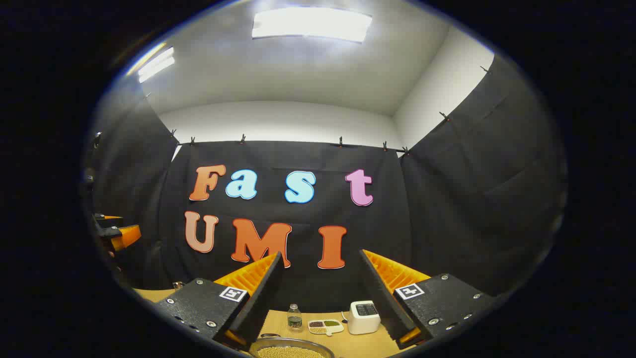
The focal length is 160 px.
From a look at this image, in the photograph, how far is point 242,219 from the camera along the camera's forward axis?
822 millimetres

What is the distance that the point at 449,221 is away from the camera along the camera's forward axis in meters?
0.656

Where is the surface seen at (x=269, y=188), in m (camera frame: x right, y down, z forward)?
(-0.260, -0.041, 0.912)

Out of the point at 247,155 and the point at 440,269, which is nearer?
the point at 440,269

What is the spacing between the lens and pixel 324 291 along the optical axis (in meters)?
0.711

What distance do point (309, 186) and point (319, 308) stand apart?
787 millimetres

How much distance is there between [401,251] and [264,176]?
3.141 ft

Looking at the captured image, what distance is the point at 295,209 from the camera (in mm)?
861

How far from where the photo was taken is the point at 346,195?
904 mm

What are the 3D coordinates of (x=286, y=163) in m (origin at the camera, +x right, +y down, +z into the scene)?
(-0.174, -0.220, 0.991)

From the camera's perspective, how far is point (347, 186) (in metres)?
0.924

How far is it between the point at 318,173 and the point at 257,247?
1.919 ft

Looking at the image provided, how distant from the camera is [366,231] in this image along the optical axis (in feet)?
2.765

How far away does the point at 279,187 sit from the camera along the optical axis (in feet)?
3.011

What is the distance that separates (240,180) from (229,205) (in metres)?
0.180

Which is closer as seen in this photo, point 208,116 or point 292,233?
point 292,233

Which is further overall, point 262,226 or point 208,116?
point 208,116
